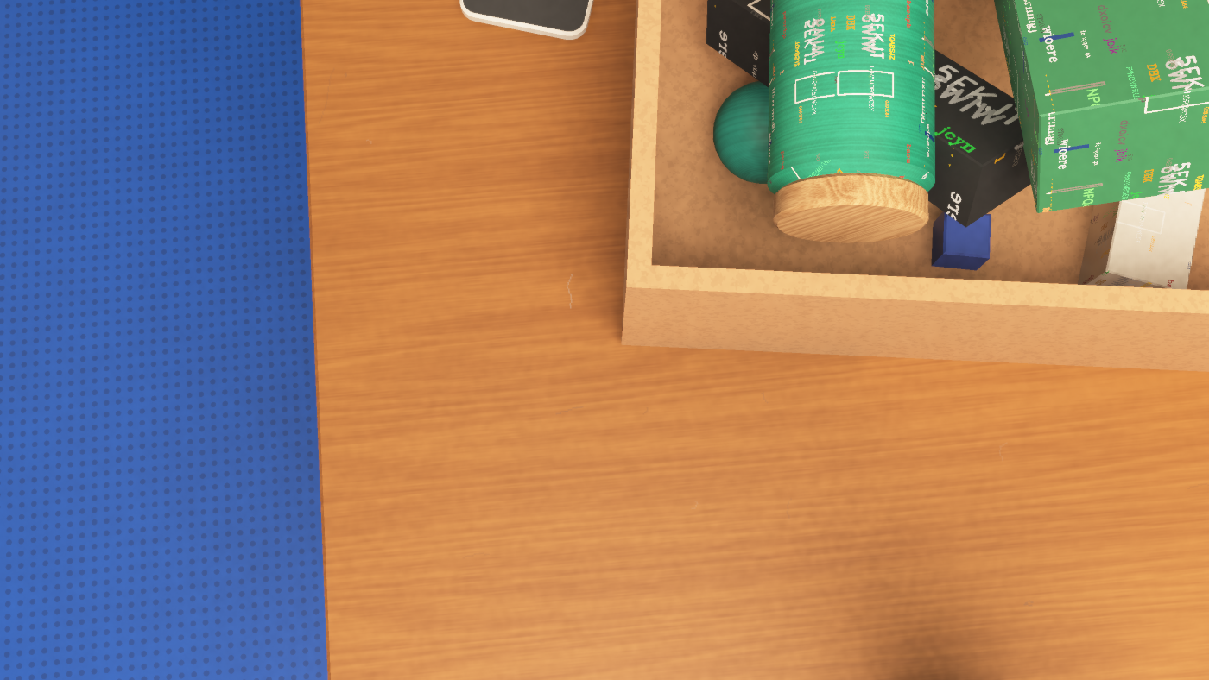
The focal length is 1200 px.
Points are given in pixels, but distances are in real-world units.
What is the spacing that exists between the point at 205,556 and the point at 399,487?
2.365 feet

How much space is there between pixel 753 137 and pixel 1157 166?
0.682 ft

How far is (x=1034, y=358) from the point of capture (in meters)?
0.66

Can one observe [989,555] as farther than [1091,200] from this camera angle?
Yes

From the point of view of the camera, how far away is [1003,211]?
0.69 metres

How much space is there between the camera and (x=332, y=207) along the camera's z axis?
690 millimetres

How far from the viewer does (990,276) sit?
0.68 m

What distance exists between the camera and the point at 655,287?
556 mm

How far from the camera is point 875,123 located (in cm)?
53.3

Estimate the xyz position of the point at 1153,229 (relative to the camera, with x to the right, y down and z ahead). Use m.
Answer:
(0.295, -0.059, 0.643)

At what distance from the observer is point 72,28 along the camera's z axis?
4.668 ft

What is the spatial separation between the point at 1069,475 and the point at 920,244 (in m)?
0.15

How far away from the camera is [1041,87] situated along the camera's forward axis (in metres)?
0.49

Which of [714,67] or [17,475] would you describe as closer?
[714,67]

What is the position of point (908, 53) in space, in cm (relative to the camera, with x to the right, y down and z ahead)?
(13.8, -13.1, 54.4)

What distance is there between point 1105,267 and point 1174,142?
0.15 metres
